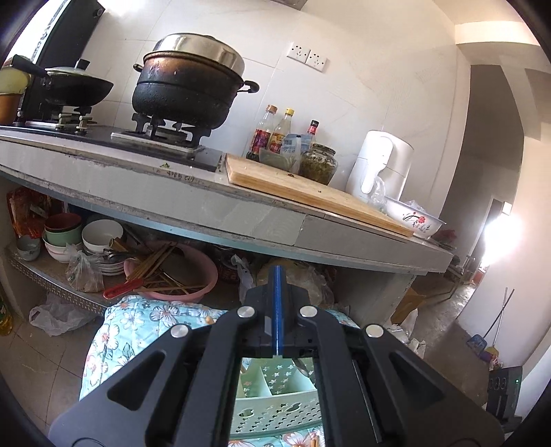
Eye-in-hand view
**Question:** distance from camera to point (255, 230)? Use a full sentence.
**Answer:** The estimated depth of point (255, 230) from the camera is 31.6 cm.

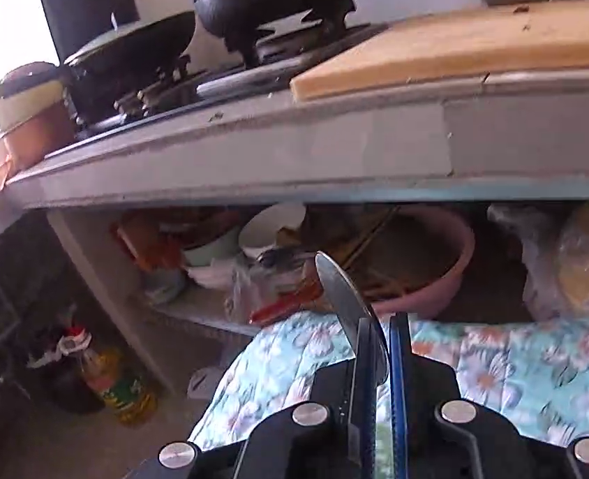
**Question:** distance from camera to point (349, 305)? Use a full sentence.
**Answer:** The estimated depth of point (349, 305) from the camera is 12.9 cm.

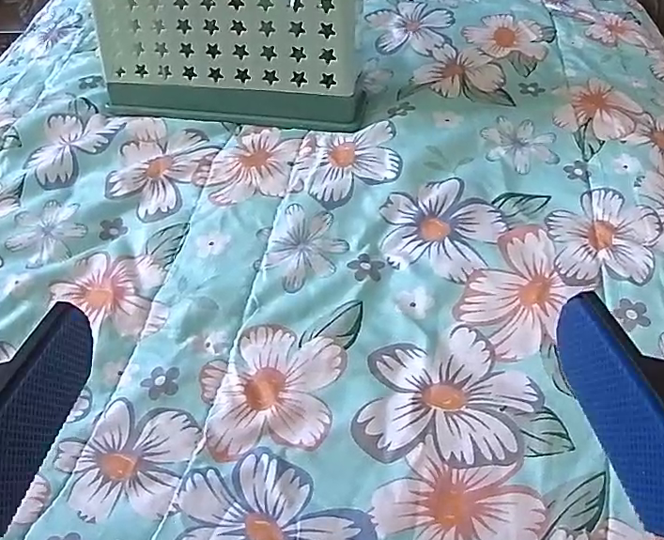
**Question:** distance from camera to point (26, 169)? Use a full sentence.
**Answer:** The estimated depth of point (26, 169) from the camera is 35.4 cm.

